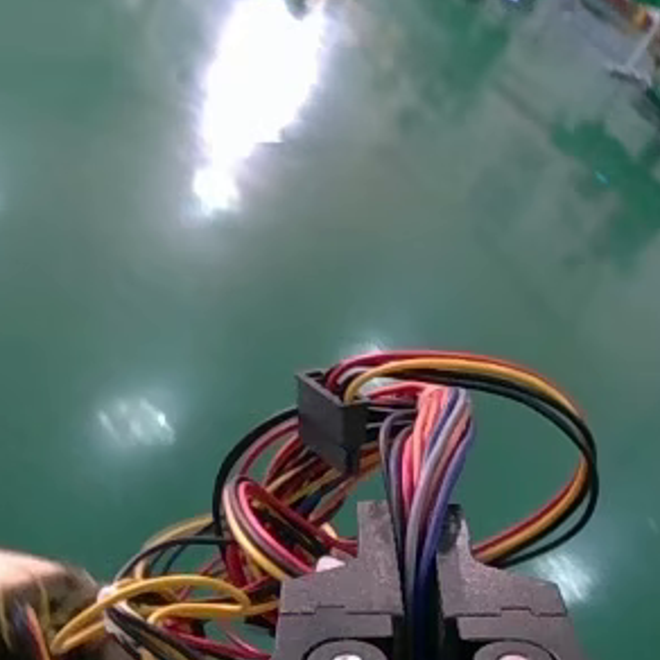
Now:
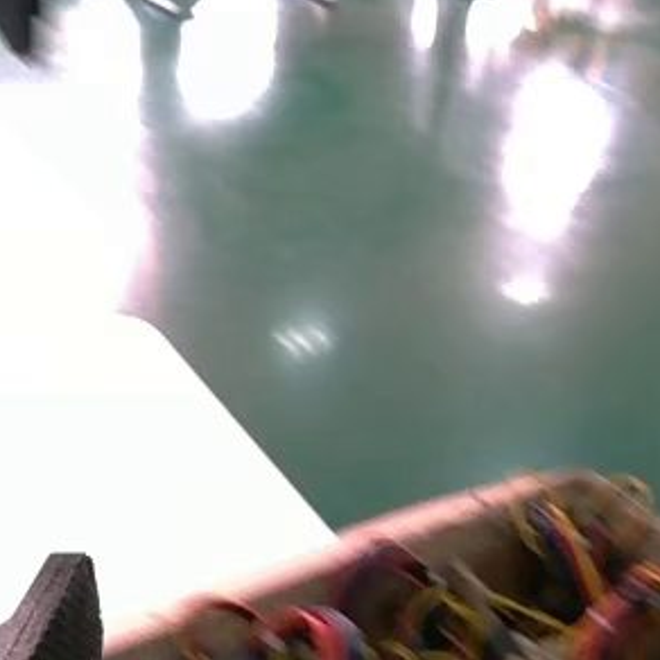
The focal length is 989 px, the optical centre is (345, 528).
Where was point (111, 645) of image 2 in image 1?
out of view
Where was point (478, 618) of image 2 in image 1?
out of view
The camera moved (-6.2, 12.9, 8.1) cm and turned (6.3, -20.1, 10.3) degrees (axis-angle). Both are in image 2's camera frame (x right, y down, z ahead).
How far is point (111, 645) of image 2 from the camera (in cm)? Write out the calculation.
In image 1: out of view, so can't triangulate
Depth: about 40.7 cm
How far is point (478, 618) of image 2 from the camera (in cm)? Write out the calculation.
In image 1: out of view, so can't triangulate
Depth: about 46.8 cm
